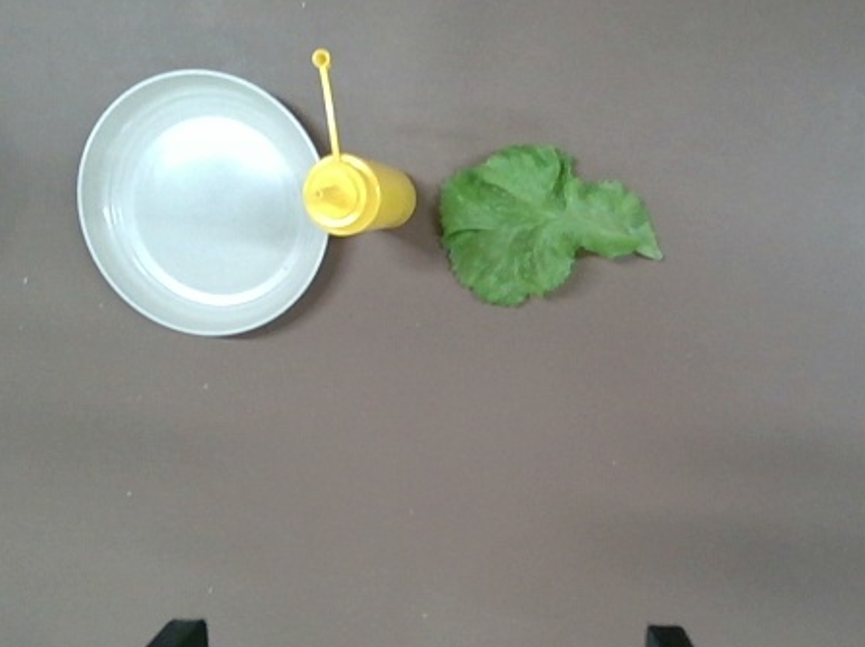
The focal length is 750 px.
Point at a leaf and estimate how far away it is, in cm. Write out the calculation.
Location: (519, 218)
Edge pixels: (445, 248), (626, 189)
Size in the image = sqrt((626 - 445)^2 + (248 - 189)^2) = 190 px
Real size ≈ 14.4 cm
Distance from the camera = focal length * real size / size in the image = 750 * 14.4 / 190 = 56.8 cm
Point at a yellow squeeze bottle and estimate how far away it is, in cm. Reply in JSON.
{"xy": [351, 193], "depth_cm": 43.2}
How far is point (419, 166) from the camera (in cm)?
57.4
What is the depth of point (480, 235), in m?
0.570
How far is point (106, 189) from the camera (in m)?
0.579
